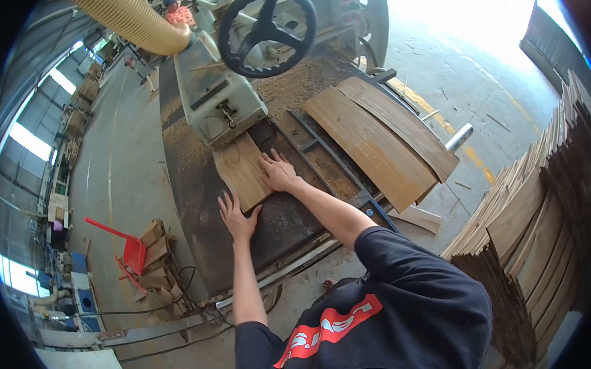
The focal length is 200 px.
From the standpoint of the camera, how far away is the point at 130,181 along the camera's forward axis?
2113 millimetres

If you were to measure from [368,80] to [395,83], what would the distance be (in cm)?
131.9

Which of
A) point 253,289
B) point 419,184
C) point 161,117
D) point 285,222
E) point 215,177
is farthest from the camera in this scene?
point 161,117

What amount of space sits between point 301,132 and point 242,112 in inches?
8.51

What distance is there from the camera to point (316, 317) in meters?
0.330

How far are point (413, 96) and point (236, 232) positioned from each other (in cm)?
191.1

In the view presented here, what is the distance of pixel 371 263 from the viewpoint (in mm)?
283

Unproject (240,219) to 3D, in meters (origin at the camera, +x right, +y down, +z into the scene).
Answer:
(-0.164, 0.105, 0.585)

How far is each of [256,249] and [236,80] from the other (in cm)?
54.6

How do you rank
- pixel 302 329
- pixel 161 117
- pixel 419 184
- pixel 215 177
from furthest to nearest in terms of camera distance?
pixel 161 117
pixel 215 177
pixel 419 184
pixel 302 329

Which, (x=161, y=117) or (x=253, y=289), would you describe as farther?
(x=161, y=117)

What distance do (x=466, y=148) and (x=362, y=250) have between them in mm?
1730

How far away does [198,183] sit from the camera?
29.90 inches

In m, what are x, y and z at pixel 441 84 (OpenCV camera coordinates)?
(1.533, -1.055, 1.538)

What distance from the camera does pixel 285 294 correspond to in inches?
52.02

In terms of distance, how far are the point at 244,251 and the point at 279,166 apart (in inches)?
10.66

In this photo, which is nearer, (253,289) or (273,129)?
(253,289)

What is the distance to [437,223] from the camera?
1.236 metres

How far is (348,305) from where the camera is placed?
360mm

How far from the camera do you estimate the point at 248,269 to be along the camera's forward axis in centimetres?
48.2

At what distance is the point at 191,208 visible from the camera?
723 mm

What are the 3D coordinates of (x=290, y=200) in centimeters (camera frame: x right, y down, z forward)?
(-1.7, 5.1, 64.5)

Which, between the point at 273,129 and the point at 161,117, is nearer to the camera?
the point at 273,129
